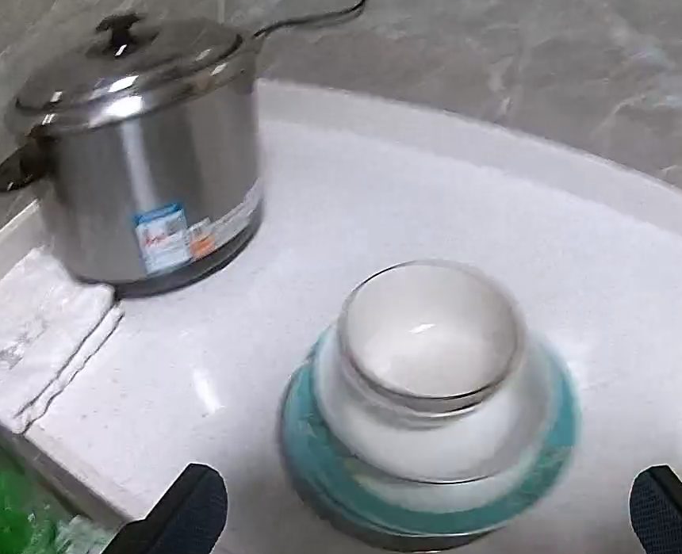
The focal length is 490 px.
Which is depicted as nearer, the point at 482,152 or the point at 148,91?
the point at 148,91

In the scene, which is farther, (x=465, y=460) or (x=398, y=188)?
(x=398, y=188)

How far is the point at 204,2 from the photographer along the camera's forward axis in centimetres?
67.6

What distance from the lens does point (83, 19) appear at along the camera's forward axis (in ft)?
1.640

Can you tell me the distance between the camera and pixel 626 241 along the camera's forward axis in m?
0.548

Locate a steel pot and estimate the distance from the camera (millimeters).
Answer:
(143, 172), 395 millimeters

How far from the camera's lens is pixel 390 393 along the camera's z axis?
28.6cm

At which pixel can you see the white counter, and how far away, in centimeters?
(642, 330), 43.8 centimeters

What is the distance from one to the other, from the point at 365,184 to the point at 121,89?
0.346m

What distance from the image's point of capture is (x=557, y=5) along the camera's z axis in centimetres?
49.0

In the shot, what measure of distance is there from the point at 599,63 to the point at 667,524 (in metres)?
0.592

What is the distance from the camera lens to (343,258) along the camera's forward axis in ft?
1.711

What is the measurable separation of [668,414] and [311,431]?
12.56 inches

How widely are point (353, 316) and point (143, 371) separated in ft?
0.737

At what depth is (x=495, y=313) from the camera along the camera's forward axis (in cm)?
31.8

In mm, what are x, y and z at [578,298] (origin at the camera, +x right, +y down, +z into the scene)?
(249, 19, 474)

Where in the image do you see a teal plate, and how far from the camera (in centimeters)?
(317, 457), 32.6 centimeters

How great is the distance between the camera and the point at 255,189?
508mm

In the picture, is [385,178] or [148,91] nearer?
[148,91]

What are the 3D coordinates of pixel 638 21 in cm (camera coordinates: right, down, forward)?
(33.1, -32.0, 44.9)

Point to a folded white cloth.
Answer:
(32, 330)
